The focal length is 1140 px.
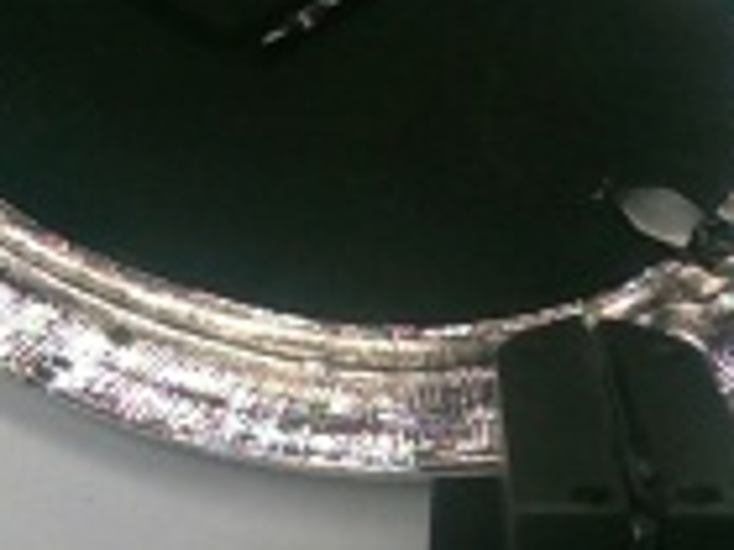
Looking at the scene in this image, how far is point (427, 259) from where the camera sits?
0.10 meters

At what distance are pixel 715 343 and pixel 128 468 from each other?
54 millimetres

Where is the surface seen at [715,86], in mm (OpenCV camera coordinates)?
(37, -20, 119)

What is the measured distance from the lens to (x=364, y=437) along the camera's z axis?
3.69 inches

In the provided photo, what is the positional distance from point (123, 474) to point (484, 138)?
0.05m

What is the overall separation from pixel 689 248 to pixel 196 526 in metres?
0.05

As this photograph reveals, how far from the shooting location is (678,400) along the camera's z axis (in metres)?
0.08

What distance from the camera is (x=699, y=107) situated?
11.7 cm

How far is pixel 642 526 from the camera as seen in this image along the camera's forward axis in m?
0.07

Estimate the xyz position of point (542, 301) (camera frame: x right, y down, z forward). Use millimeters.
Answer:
(16, 2, 99)

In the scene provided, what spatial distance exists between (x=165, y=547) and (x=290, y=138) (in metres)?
0.04

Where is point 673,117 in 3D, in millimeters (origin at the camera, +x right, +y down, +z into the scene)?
(32, -16, 116)

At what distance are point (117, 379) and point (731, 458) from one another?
0.173ft

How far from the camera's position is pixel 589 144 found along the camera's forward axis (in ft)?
0.37

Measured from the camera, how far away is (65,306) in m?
0.10

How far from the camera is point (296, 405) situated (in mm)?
95

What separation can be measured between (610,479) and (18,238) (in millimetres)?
57

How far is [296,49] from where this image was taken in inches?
4.82
